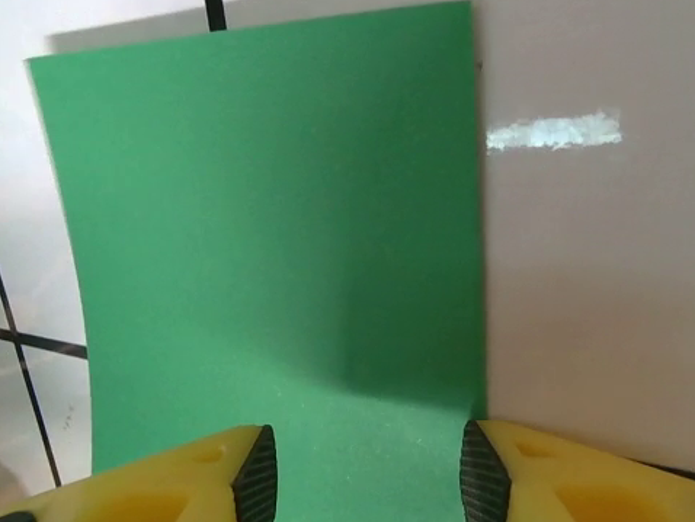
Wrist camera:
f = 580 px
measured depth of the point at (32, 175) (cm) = 13.9
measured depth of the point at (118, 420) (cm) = 15.2
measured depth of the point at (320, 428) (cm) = 11.2
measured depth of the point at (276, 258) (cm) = 10.5
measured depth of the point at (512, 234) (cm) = 8.0
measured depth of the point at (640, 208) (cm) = 7.0
